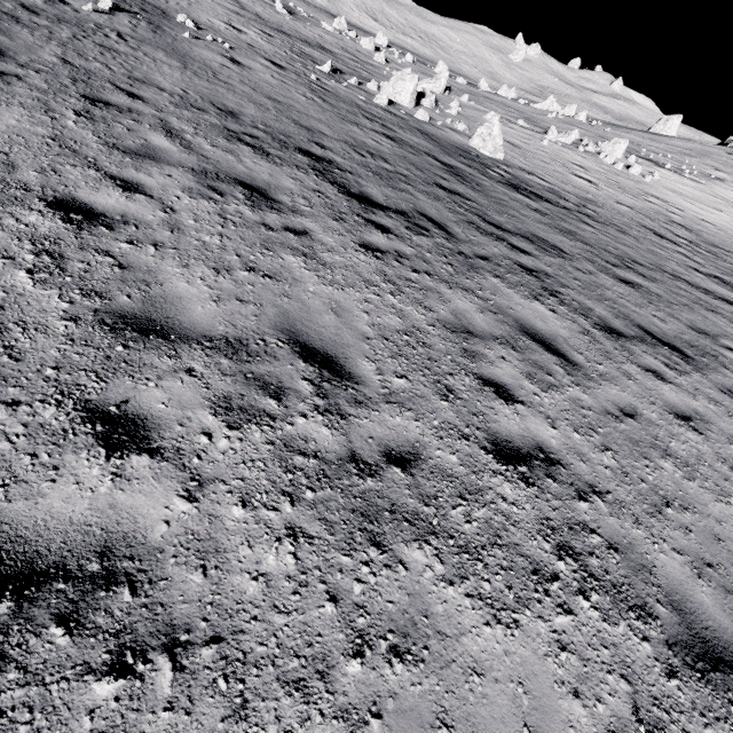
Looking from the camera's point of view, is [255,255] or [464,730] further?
[255,255]

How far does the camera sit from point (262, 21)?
75.2ft

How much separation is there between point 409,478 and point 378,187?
7597 millimetres

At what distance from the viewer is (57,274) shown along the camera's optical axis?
11.8 ft

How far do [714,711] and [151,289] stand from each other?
6.13 meters

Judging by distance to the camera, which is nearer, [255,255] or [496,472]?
[496,472]

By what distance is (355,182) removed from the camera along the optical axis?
8.45 m

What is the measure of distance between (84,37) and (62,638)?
43.1ft

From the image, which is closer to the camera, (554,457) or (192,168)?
(554,457)

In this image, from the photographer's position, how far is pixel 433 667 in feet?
7.83

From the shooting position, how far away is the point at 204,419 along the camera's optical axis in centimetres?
305

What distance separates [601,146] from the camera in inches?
1122

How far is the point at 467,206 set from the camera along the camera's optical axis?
33.6ft

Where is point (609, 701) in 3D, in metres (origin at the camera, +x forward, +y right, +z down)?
(2.61, 1.73, 2.38)

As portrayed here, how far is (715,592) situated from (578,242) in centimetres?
1065

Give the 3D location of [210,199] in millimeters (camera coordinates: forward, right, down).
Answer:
(5621, -2398, -2556)

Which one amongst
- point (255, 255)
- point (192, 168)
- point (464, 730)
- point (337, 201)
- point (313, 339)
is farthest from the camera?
point (337, 201)

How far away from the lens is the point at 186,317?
12.4ft

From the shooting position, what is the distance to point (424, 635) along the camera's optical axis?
250 cm

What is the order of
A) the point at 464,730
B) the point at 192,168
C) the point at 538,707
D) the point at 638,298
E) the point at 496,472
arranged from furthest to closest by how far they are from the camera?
the point at 638,298, the point at 192,168, the point at 496,472, the point at 538,707, the point at 464,730

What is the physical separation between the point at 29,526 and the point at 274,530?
56.7 inches

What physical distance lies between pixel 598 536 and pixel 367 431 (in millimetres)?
2518

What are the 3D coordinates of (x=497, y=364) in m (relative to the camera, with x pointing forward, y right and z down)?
(5.16, 1.85, -0.02)
